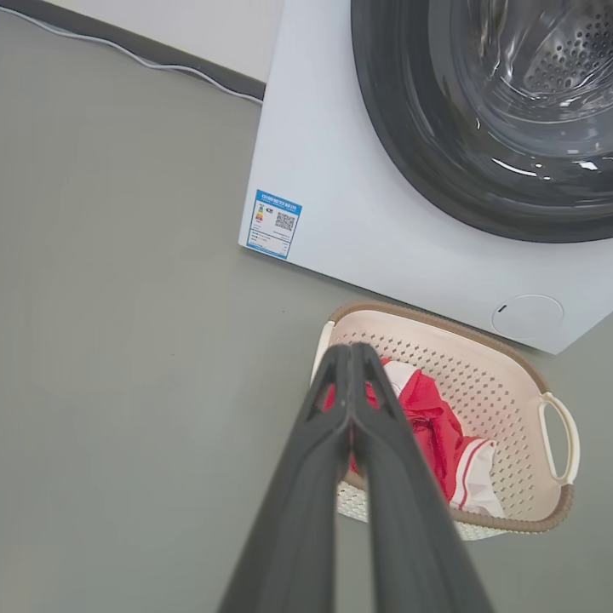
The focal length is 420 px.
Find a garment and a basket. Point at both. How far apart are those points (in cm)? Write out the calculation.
Garment: at (458, 454), depth ≈ 51.5 cm
Basket: at (492, 388), depth ≈ 59.1 cm
Gap in the image plane ≈ 9.6 cm
Depth gap = 59.1 − 51.5 = 7.6 cm
Distance = √(gap in the image plane² + depth gap²) = √(9.6² + 7.6²) = 12.2 cm
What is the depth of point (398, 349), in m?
0.593
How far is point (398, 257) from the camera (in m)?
0.681
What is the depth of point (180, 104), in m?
0.995
